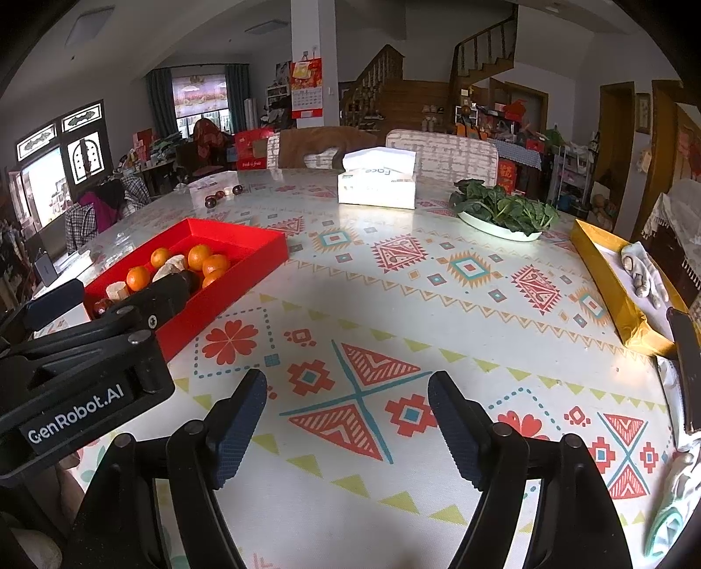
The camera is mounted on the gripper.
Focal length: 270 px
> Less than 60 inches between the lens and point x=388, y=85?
no
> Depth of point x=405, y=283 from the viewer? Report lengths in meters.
Roughly 0.282 meters.
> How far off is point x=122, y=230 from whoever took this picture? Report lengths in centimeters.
Somewhere near 53.4 centimeters.
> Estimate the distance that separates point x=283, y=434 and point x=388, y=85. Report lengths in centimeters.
Roughly 462.5 centimeters.
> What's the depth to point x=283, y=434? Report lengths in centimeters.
Depth: 15.9 centimeters.
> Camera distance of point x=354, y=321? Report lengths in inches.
9.5 inches from the camera.
